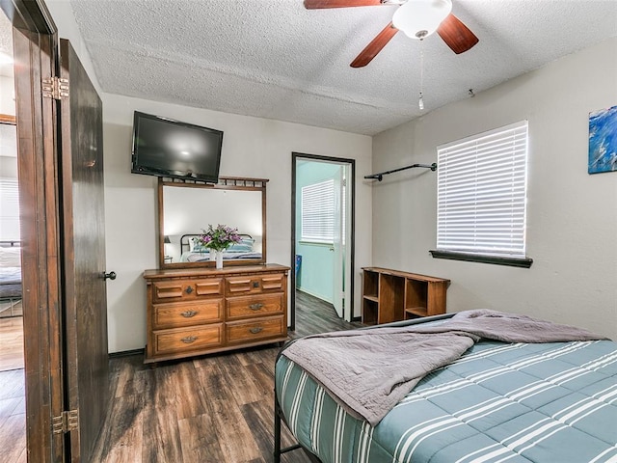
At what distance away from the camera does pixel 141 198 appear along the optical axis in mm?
3107

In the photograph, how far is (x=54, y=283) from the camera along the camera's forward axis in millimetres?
1326

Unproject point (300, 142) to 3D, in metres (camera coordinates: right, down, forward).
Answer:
(-0.10, -1.13, 3.85)

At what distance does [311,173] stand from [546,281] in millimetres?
4162

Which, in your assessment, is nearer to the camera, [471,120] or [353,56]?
[353,56]

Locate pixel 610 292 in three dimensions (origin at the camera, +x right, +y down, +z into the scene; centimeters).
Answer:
(203, 41, 204)

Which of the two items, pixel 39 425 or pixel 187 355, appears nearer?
pixel 39 425

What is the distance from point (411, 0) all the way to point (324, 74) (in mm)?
1318

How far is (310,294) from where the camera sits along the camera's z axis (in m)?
5.79

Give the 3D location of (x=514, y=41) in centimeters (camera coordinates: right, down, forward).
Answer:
(143, -131, 210)

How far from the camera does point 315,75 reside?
2.62m

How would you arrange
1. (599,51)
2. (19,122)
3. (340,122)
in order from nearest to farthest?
(19,122) → (599,51) → (340,122)

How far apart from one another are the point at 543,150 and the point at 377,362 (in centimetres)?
228

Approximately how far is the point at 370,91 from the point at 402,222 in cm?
162

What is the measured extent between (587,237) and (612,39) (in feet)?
4.39

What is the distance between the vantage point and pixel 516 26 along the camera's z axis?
1943mm

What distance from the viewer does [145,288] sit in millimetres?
3127

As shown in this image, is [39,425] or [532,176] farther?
[532,176]

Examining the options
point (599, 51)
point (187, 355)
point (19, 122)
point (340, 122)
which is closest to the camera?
point (19, 122)

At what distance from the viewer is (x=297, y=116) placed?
3570 millimetres

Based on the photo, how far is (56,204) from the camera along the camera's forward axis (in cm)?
134

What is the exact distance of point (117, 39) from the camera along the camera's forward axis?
83.7 inches

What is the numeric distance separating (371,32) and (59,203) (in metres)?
2.06
